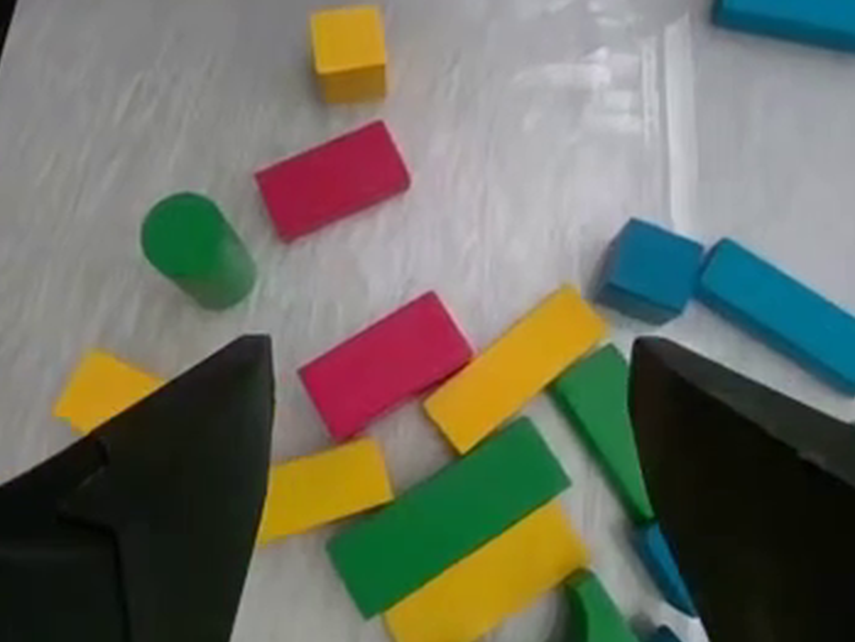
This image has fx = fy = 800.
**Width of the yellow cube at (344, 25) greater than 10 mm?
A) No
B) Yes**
B)

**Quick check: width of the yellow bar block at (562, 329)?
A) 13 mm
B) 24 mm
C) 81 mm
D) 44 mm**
B)

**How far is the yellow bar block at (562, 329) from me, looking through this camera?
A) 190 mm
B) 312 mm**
B)

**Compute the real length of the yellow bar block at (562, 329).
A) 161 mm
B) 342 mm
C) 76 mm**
C)

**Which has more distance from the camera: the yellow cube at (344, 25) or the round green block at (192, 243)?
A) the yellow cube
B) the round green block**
A)

